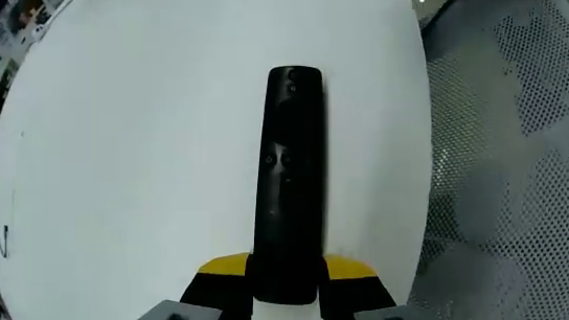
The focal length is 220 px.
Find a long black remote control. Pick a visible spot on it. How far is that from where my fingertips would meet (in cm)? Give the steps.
Where the fingertips would meet: pixel (285, 228), depth ≈ 12.4 cm
Long black remote control: pixel (286, 259), depth ≈ 10.3 cm
Forward = object depth - fingertip depth = 10.3 - 12.4 = -2.1 cm
Right of the fingertips ≈ 0.1 cm
Down from the fingertips ≈ 0.9 cm
Straight-line distance = sqrt(forward^2 + right^2 + down^2) = sqrt((-2.1)^2 + 0.1^2 + 0.9^2) = 2.3 cm
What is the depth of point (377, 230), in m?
0.13
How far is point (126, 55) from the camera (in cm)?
18.4
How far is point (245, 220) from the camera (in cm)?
13.2
